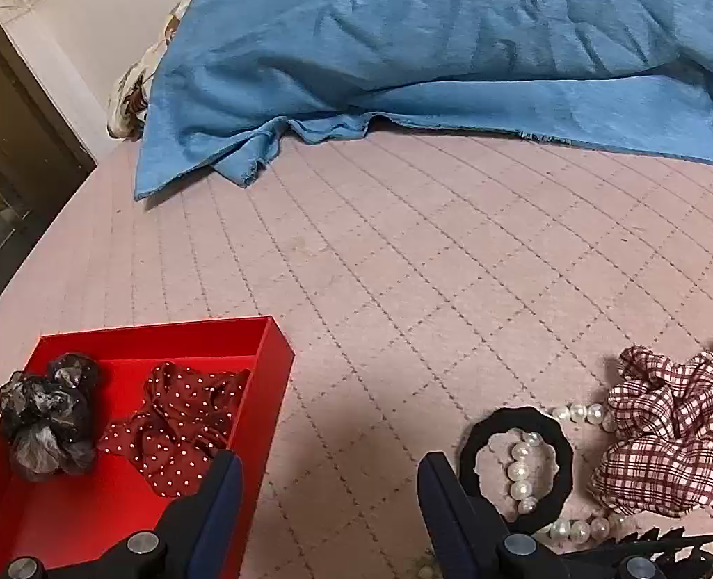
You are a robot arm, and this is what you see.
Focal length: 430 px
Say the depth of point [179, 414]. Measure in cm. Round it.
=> Point [179, 414] sits about 20 centimetres away.
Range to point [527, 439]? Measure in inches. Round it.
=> The depth is 7 inches.
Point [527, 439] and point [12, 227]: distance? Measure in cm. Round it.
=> Somewhere around 114 centimetres.
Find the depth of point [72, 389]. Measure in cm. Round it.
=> The camera is 23 centimetres from point [72, 389].
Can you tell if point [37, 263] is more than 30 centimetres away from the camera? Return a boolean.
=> true
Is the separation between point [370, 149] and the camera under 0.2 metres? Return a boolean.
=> false
